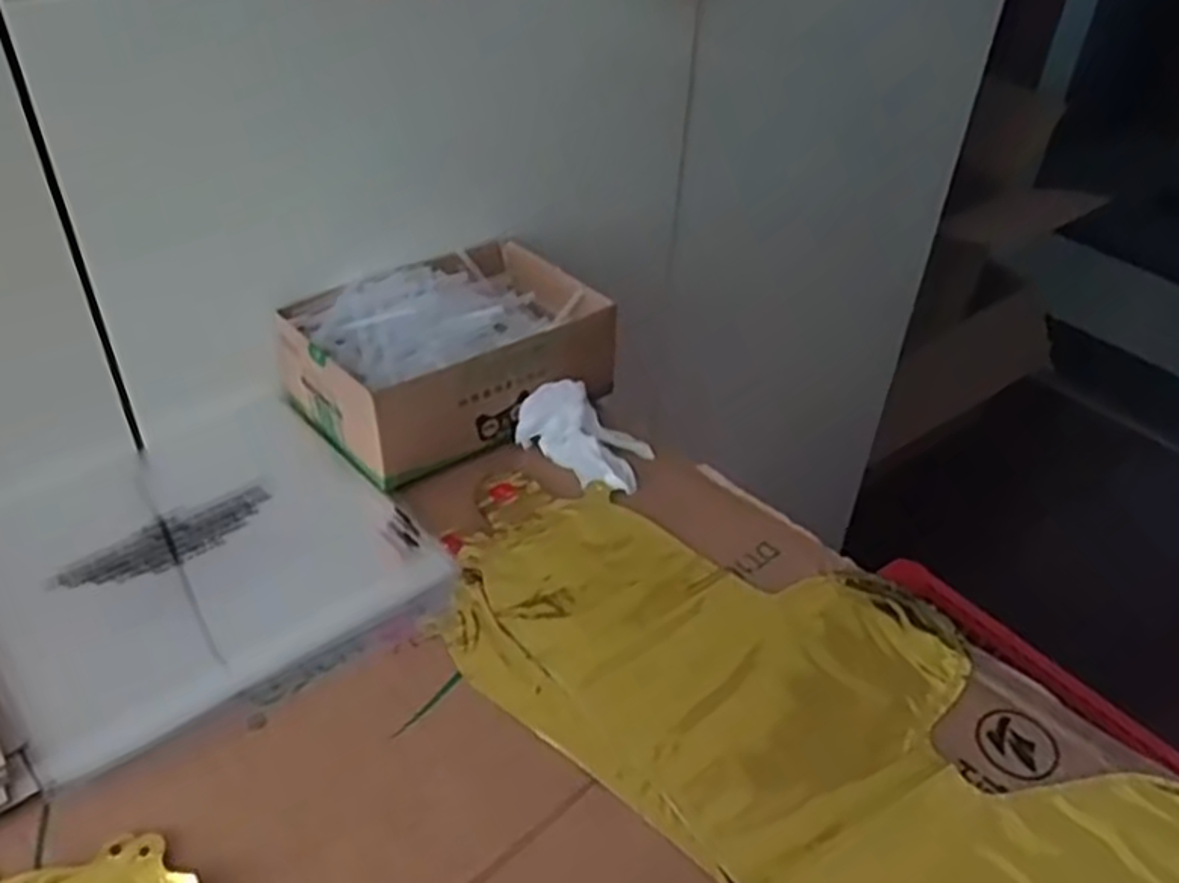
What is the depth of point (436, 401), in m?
0.590
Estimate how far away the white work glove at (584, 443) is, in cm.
59.0
